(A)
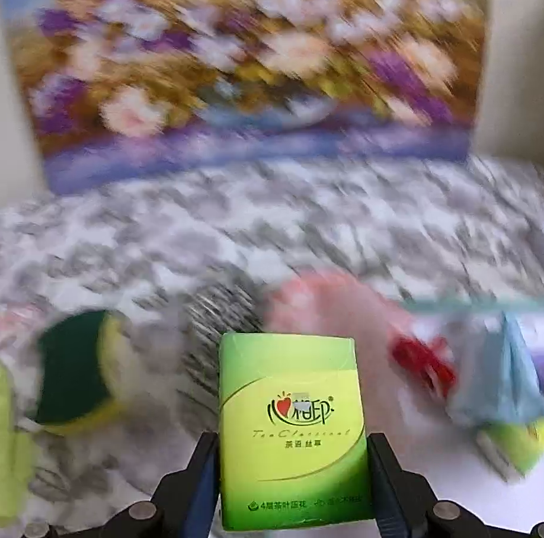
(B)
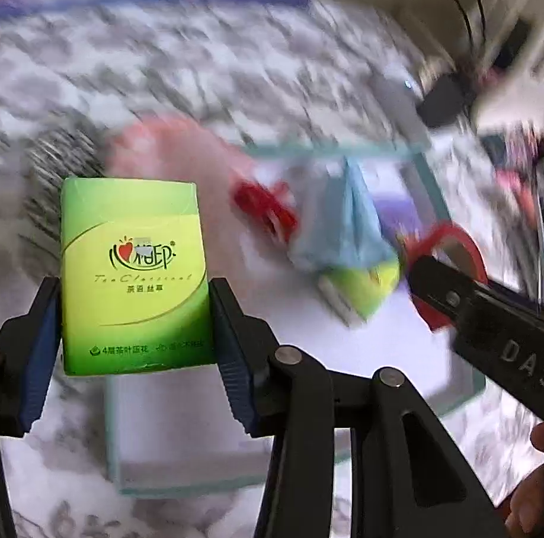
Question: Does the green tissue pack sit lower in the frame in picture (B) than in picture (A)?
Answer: no

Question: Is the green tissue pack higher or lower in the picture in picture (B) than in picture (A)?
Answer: higher

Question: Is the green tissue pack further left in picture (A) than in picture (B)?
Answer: no

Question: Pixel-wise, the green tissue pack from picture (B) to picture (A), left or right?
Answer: right

